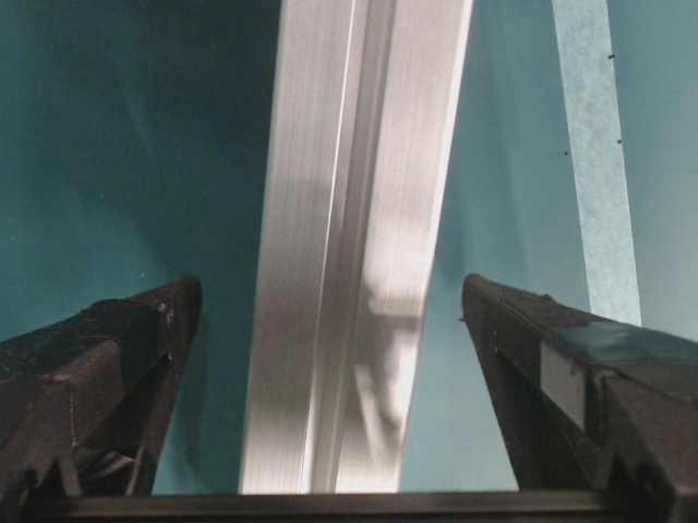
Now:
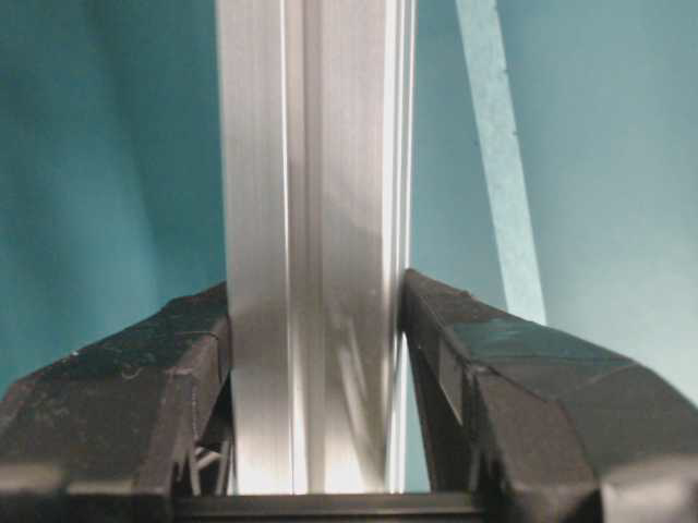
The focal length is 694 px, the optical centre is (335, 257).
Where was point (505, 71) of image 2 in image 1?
[610, 57]
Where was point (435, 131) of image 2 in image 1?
[511, 136]
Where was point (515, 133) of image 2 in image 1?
[619, 141]
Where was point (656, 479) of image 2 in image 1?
out of view
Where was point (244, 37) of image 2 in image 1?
out of view
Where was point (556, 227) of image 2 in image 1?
[668, 266]
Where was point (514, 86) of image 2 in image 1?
[621, 77]
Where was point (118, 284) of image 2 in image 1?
hidden
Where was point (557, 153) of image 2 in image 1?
[675, 168]
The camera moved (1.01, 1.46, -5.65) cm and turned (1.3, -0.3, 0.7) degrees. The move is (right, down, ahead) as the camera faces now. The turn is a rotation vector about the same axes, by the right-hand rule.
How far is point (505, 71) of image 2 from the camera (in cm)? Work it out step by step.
In image 1: (610, 57)
Lens distortion: small
With the camera's turn undone = (610, 57) rotated by (-1.3, 0.3, -0.7) degrees = (610, 70)
Parallax in x = 610 - 505 = 105 px
Pixels from centre = 610 - 335 = 275 px
Depth = (focal length × move right - pixels from centre × move ahead) / parallax = (694 × 1.01 - 275 × (-5.65)) / 105 = (700.94 - (-1553.75)) / 105 = 2254.69 / 105 = 21.5 cm
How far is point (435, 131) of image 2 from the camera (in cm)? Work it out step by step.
In image 1: (511, 136)
Lens distortion: small
With the camera's turn undone = (511, 136) rotated by (-1.3, 0.3, -0.7) degrees = (513, 150)
Parallax in x = 513 - 435 = 78 px
Pixels from centre = 513 - 335 = 178 px
Depth = (focal length × move right - pixels from centre × move ahead) / parallax = (694 × 1.01 - 178 × (-5.65)) / 78 = (700.94 - (-1005.7)) / 78 = 1706.64 / 78 = 21.9 cm
